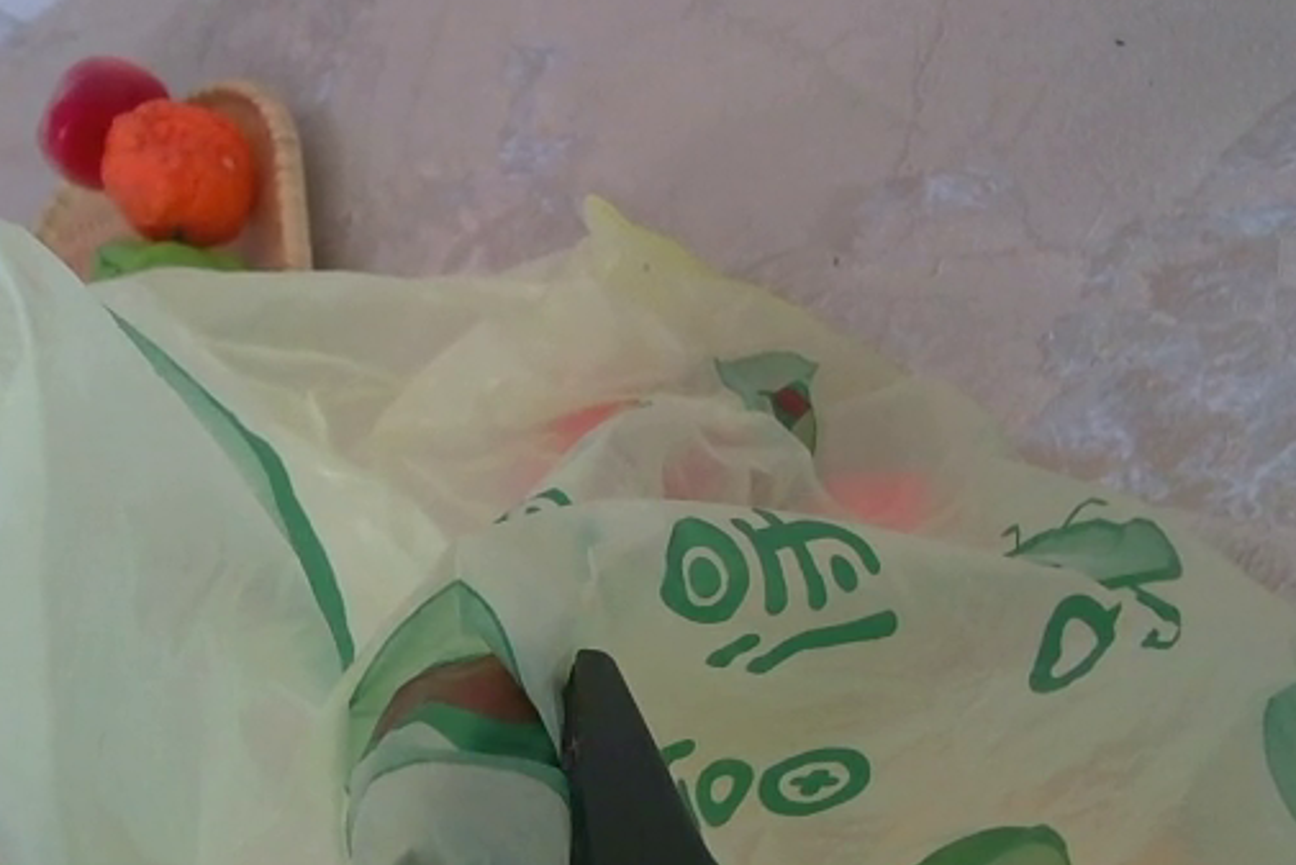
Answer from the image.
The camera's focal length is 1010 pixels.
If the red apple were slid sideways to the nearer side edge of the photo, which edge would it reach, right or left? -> left
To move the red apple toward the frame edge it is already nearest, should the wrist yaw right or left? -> right
